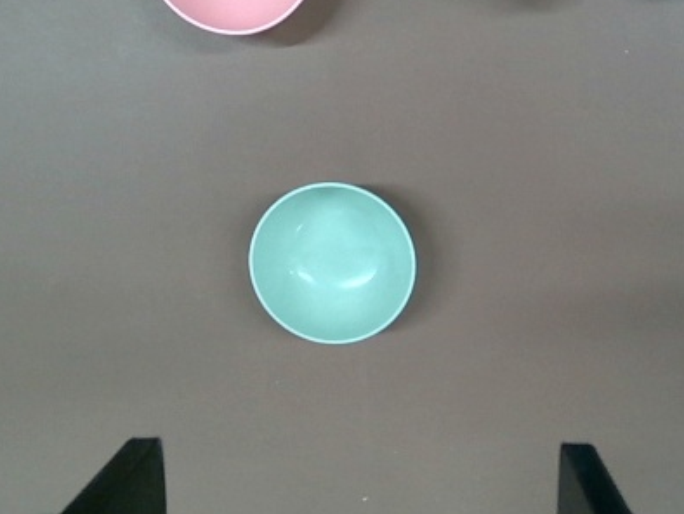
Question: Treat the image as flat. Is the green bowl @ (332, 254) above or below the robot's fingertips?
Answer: The green bowl @ (332, 254) appears above the robot's fingertips in the image.

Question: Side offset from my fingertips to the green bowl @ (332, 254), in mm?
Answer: Should be 56 millimetres left.

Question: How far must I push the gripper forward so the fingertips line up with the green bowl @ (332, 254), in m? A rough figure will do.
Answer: Approx. 0.43 metres.

